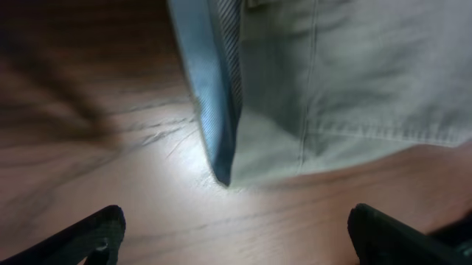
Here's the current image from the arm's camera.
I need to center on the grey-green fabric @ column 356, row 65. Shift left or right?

right

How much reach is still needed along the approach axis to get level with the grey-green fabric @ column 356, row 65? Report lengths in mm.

73

